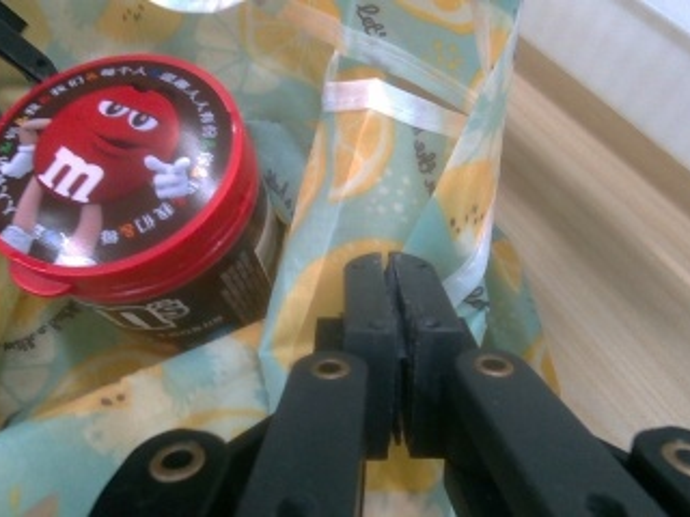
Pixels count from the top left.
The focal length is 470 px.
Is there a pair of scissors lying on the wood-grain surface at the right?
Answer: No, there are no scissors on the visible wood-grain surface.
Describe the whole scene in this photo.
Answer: A closed black gripper reaches in from the bottom over a crinkled blue-green sheet or bag printed with yellow and orange fruit. To the left is a round M&M's tub with a red-rimmed lid showing a red cartoon candy character. A light wood-grain surface is visible on the right.
Range to the point at (x=229, y=192)? Reply in plain English.
Answer: The point at (x=229, y=192) sits 4.2 inches from the camera.
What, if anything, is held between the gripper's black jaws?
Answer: Nothing is visibly held between the jaws, which are closed together.
